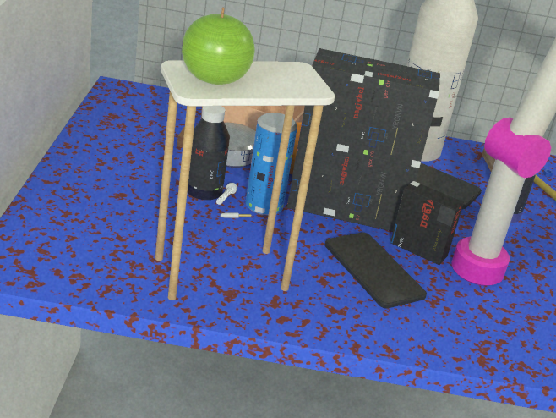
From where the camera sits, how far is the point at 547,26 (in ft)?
5.593

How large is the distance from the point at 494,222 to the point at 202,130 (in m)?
0.395

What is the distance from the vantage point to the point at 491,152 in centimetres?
105.5

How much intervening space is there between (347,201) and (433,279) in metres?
0.162

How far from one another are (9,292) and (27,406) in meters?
0.572

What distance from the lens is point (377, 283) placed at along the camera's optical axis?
42.39 inches

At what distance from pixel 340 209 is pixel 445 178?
0.742ft

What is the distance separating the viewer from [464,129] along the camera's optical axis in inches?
72.25

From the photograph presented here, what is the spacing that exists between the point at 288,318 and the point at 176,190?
11.62 inches

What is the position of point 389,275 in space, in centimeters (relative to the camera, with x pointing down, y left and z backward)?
(8.3, -14.1, -109.4)

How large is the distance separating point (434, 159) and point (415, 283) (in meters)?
0.368

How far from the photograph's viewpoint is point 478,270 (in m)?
1.104

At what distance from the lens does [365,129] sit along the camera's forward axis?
1.129 meters

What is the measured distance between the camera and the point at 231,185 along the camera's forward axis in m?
1.215

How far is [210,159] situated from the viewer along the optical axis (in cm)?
116.4

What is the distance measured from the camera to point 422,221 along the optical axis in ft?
3.712

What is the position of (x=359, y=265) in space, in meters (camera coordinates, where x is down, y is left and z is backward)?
(0.071, -0.104, -1.104)

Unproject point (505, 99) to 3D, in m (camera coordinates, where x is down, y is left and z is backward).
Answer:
(-0.226, -0.470, -1.791)
